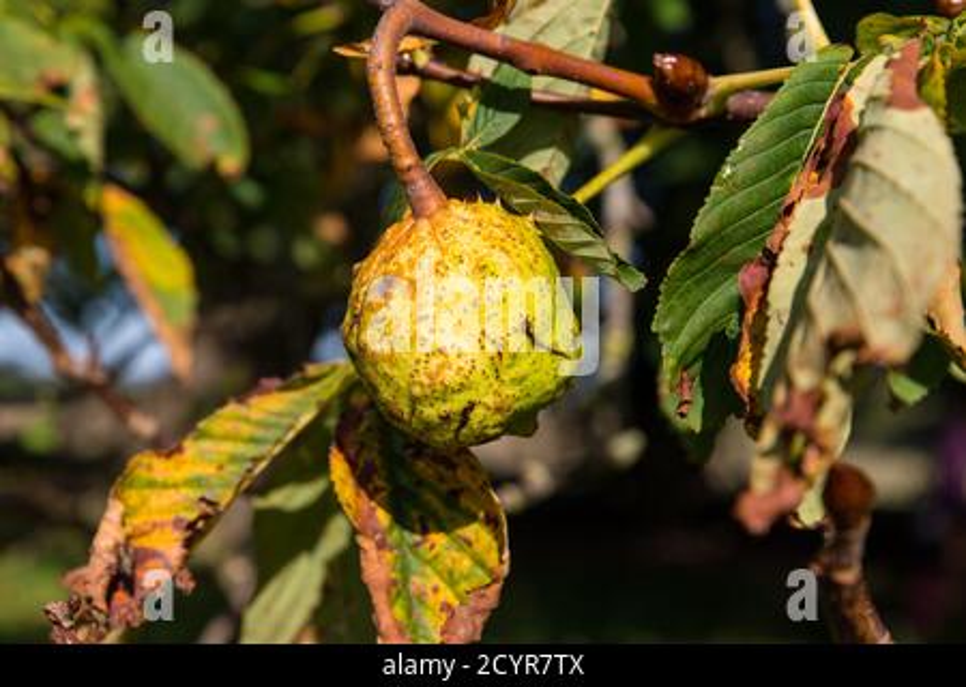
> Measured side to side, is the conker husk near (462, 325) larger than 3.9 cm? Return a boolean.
True
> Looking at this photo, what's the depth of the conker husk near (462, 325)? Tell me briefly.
I'd say 46.1 cm.
